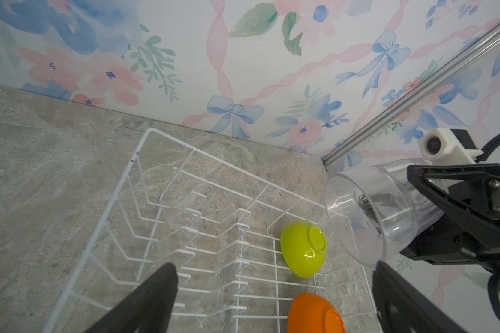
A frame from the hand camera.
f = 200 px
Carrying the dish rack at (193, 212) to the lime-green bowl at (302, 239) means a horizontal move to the right in the frame.
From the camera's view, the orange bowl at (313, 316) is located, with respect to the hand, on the right.
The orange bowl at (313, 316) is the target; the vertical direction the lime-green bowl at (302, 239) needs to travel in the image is down.
